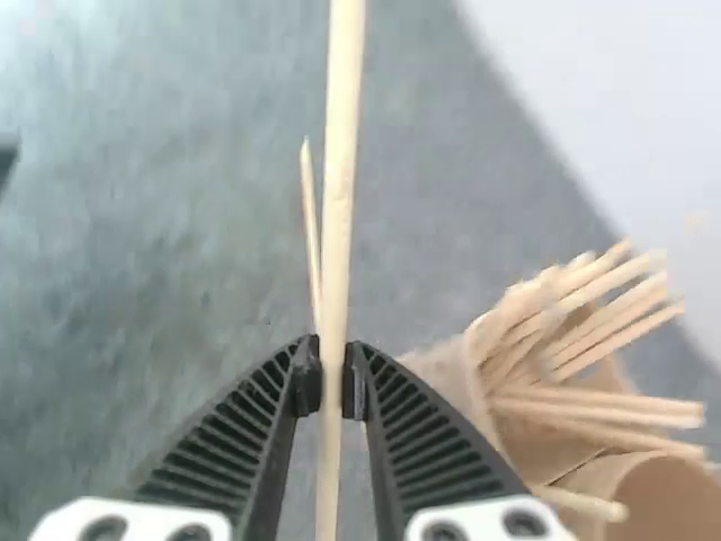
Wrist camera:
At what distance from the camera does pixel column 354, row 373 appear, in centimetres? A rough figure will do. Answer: 12 centimetres
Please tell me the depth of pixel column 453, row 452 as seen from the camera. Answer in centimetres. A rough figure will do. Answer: 9 centimetres
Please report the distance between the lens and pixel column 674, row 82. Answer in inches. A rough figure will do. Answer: 15 inches
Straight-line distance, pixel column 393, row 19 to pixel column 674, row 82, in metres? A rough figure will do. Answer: 0.23 metres
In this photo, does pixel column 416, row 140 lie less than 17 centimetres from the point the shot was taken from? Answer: no
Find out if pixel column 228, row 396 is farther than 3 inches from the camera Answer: yes
